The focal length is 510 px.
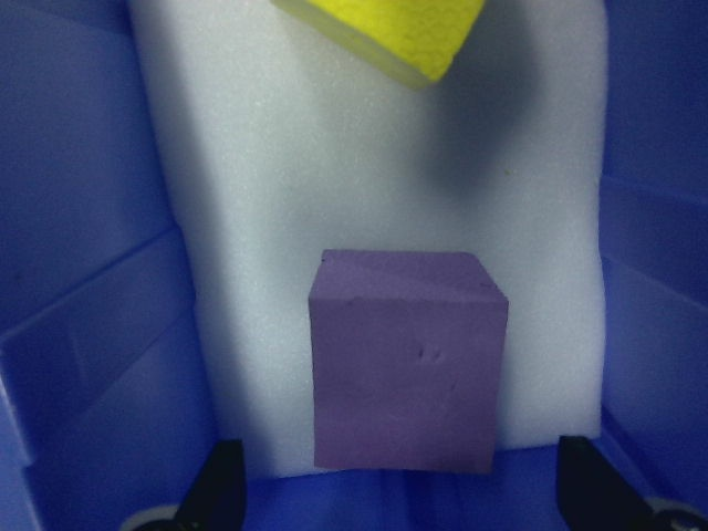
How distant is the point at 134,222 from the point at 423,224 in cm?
10.6

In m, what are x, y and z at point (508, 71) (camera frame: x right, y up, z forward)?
(0.056, 0.072, 0.190)

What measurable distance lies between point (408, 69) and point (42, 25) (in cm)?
10.1

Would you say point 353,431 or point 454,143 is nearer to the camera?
point 353,431

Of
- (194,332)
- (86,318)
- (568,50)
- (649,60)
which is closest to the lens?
(86,318)

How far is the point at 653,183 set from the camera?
170 millimetres

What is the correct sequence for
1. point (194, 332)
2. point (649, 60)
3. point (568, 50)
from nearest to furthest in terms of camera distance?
point (649, 60) → point (568, 50) → point (194, 332)

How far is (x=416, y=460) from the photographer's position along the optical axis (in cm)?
16.4

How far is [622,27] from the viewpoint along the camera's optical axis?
6.95 inches

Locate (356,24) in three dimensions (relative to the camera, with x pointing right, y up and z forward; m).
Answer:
(0.000, 0.061, 0.129)

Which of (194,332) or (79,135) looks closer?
(79,135)

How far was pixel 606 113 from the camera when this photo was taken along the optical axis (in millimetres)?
193

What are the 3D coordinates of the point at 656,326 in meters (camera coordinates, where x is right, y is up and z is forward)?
(0.104, -0.021, 0.178)

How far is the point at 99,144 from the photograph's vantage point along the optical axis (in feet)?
0.524

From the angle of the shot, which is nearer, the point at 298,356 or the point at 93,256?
the point at 93,256

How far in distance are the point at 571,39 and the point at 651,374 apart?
0.125 metres

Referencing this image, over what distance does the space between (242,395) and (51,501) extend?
10.2 cm

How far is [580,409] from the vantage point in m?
0.225

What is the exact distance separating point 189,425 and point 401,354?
97 mm

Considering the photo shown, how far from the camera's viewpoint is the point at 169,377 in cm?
18.7

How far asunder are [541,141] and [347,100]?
7.5cm

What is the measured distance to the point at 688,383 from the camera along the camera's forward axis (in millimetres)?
164

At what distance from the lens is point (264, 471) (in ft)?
0.762
